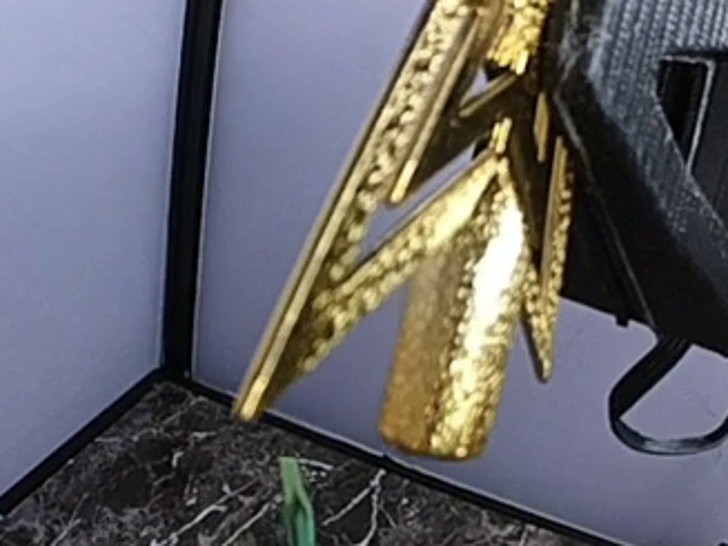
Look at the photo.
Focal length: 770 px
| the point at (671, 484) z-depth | 80.2cm |
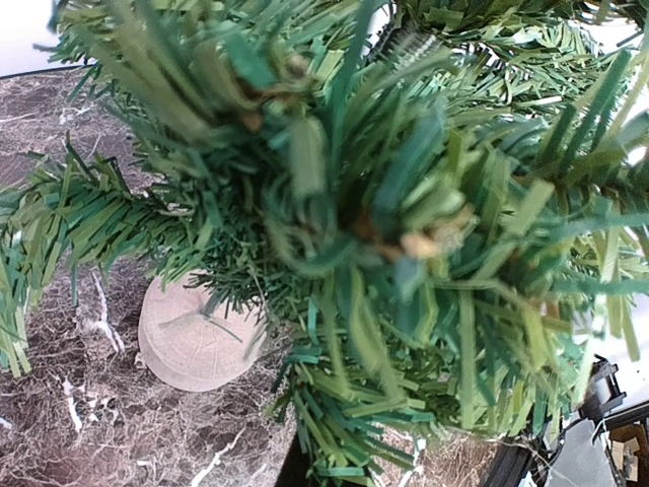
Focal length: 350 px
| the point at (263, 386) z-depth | 28.0cm |
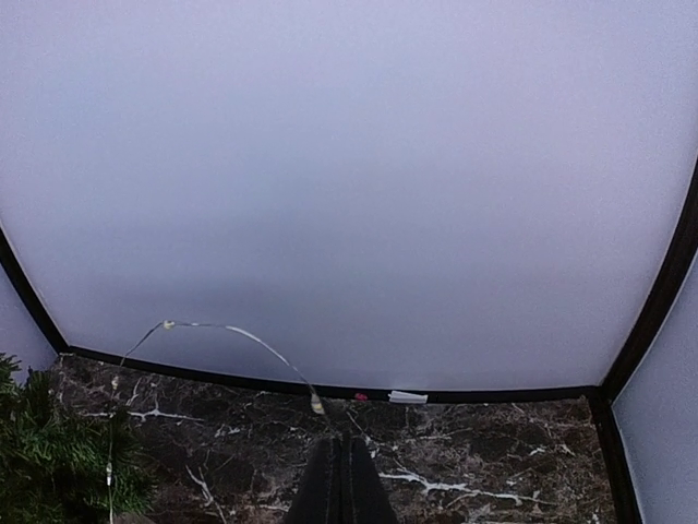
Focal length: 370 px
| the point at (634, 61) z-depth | 27.2cm |
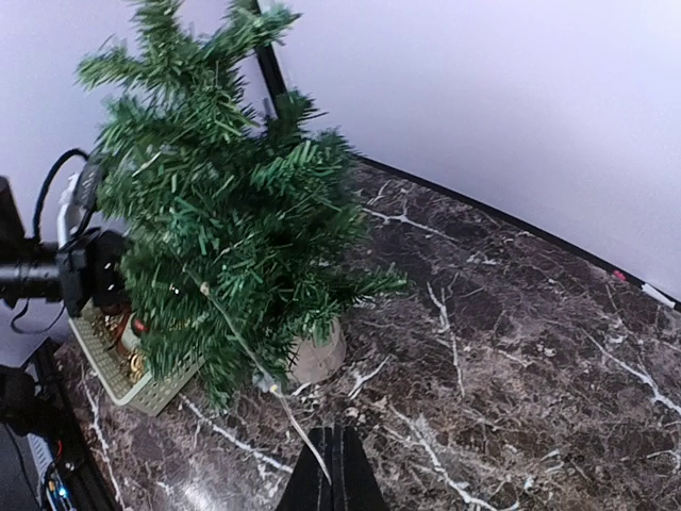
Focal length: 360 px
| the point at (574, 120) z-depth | 37.2cm |
